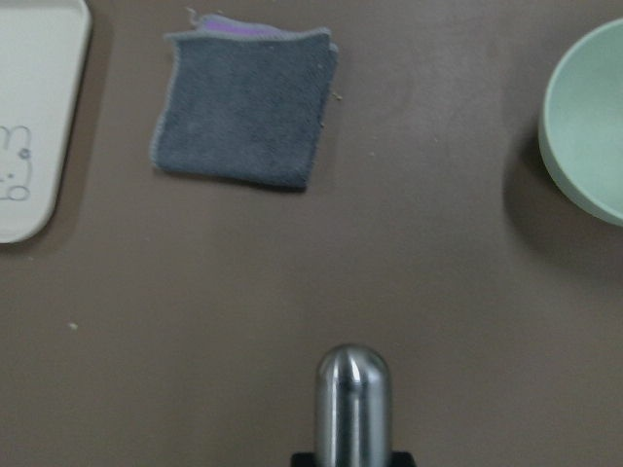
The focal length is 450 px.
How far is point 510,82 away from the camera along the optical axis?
32.6 centimetres

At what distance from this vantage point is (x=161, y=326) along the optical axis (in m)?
0.325

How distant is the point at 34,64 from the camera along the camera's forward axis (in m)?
0.385

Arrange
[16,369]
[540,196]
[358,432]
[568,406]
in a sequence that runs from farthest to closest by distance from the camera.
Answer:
1. [16,369]
2. [540,196]
3. [568,406]
4. [358,432]

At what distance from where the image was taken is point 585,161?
0.301 m

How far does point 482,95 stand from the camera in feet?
1.072

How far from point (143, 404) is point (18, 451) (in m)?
0.100

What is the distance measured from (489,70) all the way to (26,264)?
14.95 inches

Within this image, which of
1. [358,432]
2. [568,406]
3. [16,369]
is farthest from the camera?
[16,369]

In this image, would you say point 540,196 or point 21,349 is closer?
point 540,196

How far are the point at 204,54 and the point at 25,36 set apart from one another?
174 mm

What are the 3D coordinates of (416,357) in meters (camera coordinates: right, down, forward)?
(0.068, 0.083, 0.298)

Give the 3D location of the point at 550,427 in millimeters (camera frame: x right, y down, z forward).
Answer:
(148, 122, 280)

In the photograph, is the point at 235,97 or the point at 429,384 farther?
the point at 235,97

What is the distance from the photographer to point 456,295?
0.994 feet

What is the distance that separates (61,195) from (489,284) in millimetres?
328

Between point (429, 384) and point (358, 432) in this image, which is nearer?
point (358, 432)

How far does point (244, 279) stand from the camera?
324 mm

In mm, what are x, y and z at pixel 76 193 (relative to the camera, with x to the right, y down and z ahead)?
(-186, -31, 355)

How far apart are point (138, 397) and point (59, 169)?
7.43 inches

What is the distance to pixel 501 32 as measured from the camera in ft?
1.097

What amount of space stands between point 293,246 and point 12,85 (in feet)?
0.940

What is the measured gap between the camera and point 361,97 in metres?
0.339
